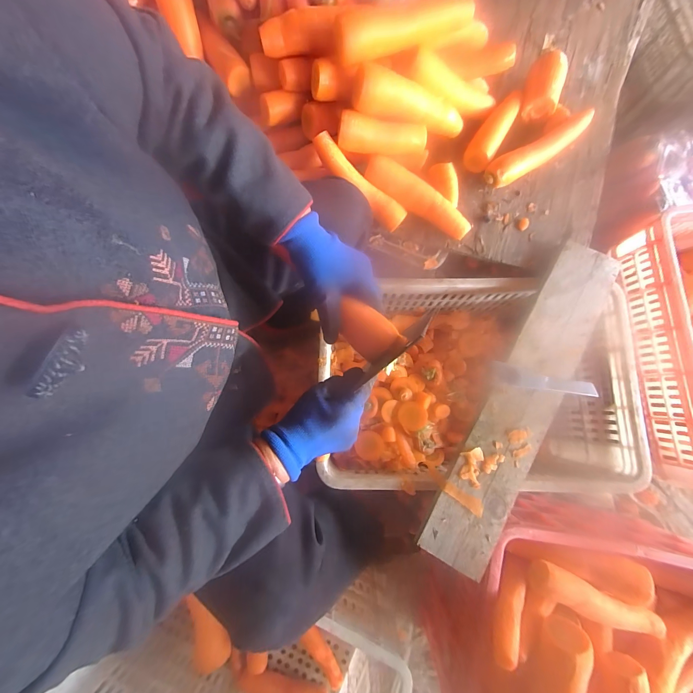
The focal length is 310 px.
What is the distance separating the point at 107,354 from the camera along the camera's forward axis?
0.639 feet

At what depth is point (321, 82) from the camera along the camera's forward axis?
18.58 inches

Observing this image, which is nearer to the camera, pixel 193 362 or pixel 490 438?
pixel 193 362

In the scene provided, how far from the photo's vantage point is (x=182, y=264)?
0.788ft

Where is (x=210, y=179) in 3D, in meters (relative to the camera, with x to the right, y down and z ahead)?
(-0.130, -0.160, 0.296)

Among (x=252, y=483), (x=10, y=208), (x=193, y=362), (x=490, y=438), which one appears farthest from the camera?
(x=490, y=438)

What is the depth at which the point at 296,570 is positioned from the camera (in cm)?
33.7

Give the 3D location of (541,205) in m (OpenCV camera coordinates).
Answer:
(0.353, -0.254, 0.559)

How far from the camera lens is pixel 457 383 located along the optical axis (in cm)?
64.9

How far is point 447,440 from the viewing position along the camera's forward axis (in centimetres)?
61.3

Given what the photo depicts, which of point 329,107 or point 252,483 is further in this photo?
point 329,107

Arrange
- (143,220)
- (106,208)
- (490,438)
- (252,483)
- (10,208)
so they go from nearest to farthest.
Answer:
1. (10,208)
2. (106,208)
3. (143,220)
4. (252,483)
5. (490,438)

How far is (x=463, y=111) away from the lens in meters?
0.553

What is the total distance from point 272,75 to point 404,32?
22.9 centimetres

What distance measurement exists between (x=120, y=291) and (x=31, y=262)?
0.056 metres

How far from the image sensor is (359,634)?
45.0cm

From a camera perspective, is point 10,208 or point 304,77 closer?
point 10,208

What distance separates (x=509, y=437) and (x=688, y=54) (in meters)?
0.903

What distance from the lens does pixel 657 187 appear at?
609 mm

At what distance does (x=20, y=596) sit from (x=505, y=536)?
20.50 inches

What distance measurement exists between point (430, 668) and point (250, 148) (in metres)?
1.034

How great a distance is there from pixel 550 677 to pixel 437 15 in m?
0.925

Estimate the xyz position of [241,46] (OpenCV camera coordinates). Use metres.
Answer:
(-0.176, -0.503, 0.519)
